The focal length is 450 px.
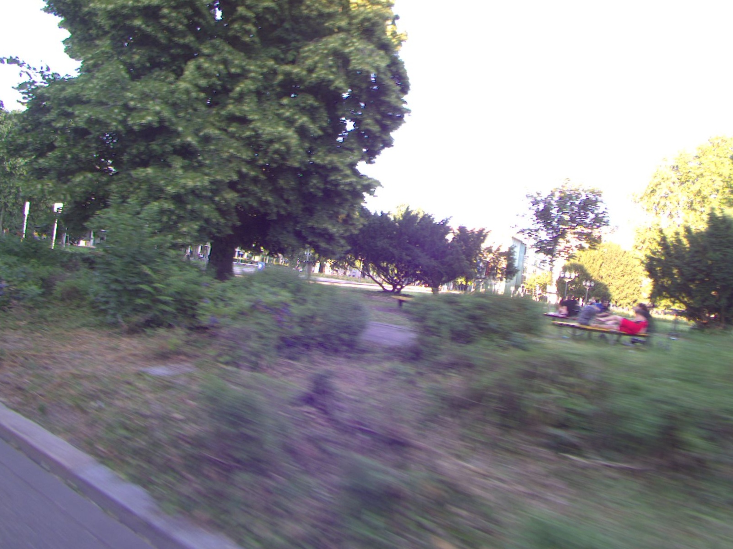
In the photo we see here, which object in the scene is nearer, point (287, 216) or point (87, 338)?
point (87, 338)

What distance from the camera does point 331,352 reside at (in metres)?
6.57

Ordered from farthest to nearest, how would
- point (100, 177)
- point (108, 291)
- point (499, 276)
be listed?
point (499, 276) → point (100, 177) → point (108, 291)

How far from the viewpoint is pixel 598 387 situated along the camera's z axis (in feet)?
12.5

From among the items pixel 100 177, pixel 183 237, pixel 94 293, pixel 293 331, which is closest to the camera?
pixel 293 331

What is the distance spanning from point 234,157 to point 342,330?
634cm

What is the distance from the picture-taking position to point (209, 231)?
10900 millimetres

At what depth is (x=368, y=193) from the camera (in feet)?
42.7

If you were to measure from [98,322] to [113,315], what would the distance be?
108 cm

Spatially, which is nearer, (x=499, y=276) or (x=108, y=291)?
(x=108, y=291)

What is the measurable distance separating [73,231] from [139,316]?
19.1ft

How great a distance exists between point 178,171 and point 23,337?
477 cm

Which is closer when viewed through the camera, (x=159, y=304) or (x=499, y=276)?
(x=159, y=304)

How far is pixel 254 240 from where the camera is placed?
15.3 meters

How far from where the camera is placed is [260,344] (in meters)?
5.39

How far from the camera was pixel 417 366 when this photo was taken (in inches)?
248

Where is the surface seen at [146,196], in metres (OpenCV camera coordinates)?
(-4.57, -1.56, 9.79)

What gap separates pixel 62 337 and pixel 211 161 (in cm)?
561

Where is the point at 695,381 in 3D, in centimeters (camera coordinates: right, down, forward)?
(278, 87, 364)

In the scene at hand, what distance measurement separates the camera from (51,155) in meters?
10.3

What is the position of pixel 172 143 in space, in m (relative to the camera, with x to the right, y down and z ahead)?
(-4.25, -2.75, 10.27)

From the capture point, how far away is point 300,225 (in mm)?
13726

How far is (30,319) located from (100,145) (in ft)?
16.0
